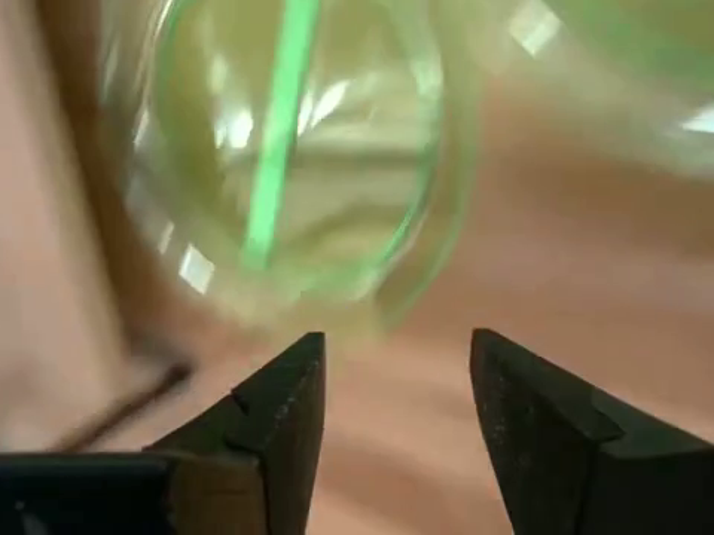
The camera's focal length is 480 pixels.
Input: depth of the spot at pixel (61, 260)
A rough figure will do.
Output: 194 mm.
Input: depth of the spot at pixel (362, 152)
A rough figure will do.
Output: 151 mm.
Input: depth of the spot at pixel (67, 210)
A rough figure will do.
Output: 192 mm.
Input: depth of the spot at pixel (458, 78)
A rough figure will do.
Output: 129 mm.
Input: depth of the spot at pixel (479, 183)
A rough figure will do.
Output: 135 mm.
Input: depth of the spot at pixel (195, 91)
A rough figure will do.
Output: 179 mm.
